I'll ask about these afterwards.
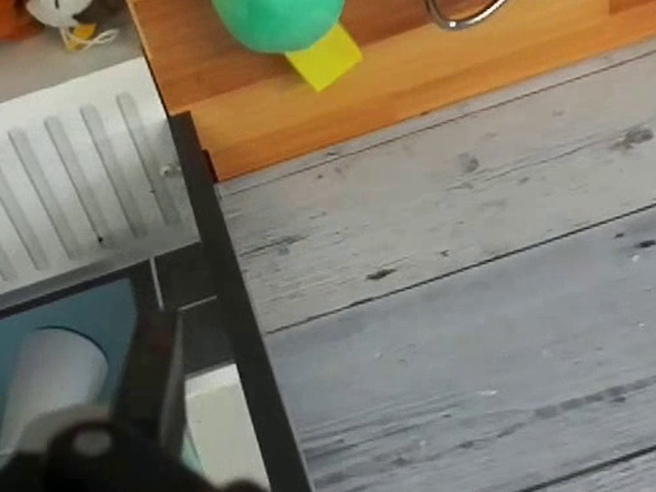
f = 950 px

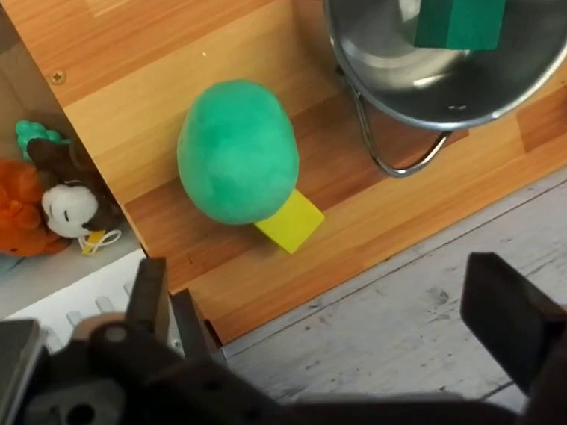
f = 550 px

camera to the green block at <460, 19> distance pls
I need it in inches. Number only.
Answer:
10.6
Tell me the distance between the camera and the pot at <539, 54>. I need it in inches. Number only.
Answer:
10.5
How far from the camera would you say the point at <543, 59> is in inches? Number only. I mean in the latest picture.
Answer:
10.5
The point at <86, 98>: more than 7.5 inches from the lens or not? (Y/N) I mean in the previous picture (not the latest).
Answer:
Y
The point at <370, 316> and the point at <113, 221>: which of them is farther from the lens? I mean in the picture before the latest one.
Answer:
point at <113, 221>
